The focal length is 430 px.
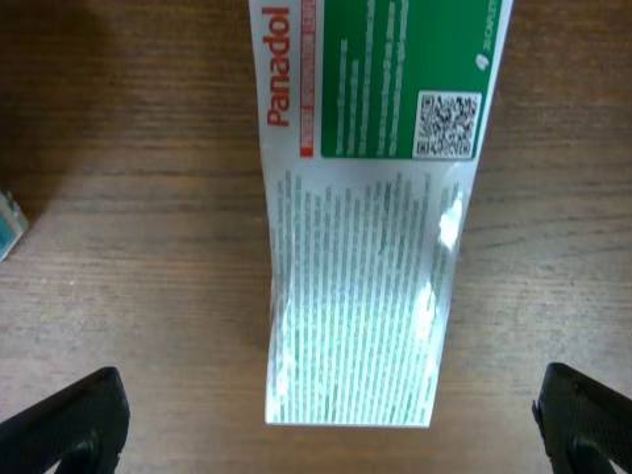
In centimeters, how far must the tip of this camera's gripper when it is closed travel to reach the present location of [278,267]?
3.0

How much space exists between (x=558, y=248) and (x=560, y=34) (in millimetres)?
64

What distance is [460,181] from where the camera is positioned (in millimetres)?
93

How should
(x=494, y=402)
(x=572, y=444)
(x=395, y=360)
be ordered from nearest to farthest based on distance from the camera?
1. (x=572, y=444)
2. (x=395, y=360)
3. (x=494, y=402)

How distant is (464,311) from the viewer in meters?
0.146

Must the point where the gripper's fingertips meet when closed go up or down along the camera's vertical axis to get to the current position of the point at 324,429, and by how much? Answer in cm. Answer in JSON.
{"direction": "down", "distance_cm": 4.4}

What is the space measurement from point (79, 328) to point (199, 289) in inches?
1.81

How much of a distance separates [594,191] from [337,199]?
0.283 ft

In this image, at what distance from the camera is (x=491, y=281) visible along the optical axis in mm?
140

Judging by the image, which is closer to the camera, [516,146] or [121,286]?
[516,146]

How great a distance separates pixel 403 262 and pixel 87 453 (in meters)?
0.076

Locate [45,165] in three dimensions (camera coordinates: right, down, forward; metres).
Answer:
(-0.077, -0.020, 0.124)

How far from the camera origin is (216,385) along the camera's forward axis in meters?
0.162

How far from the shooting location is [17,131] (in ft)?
0.395

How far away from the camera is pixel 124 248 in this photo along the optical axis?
136mm

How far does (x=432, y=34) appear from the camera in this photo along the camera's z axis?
8.1 cm

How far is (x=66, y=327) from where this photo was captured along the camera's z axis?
0.150 m

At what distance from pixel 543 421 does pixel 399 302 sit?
0.136 feet

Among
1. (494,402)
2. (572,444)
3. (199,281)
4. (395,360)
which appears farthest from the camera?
(494,402)

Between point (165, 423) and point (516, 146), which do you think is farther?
point (165, 423)

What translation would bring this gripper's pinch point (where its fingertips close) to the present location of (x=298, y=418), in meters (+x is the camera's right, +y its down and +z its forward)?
(-0.009, 0.019, 0.030)

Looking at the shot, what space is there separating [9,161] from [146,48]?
0.173ft

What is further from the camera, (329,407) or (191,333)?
(191,333)

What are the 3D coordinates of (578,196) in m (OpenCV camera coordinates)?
(0.081, -0.012, 0.127)

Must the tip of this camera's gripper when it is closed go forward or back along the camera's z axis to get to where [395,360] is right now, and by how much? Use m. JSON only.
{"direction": "forward", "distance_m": 0.019}

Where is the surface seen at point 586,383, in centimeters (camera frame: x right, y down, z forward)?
(5.2, 2.8, 7.8)

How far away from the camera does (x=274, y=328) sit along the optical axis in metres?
0.111
